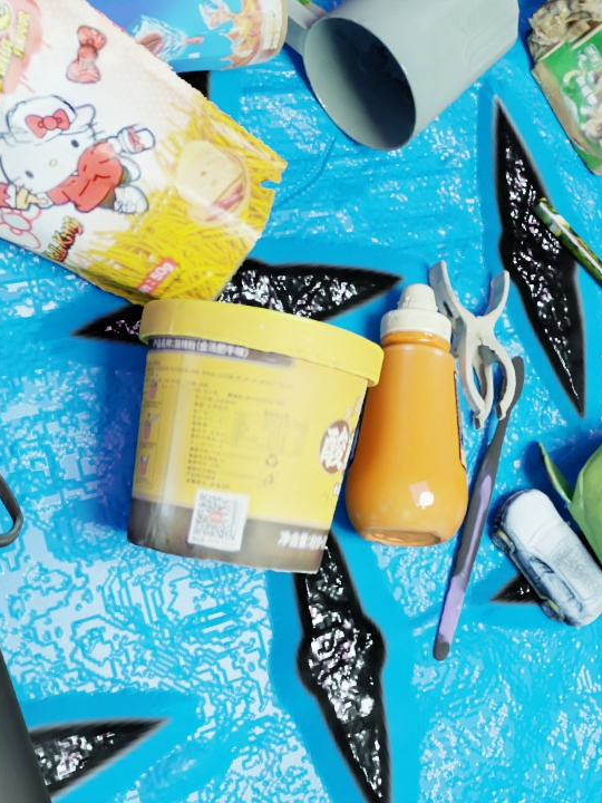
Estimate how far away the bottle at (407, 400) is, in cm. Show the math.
Edges: (407, 286), (405, 546)
Physical size: about 14.5 cm
Size in the image = sqrt((407 - 405)^2 + (546 - 286)^2) = 260 px
Focal length: about 1020 px
Depth = focal length * physical size / size in the image = 1020 * 14.5 / 260 = 56.9 cm
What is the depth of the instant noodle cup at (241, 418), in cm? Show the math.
Edges: (255, 307), (255, 567)
Physical size: about 12.6 cm
Size in the image = 567 - 307 = 260 px
Depth = focal length * physical size / size in the image = 1020 * 12.6 / 260 = 49.4 cm
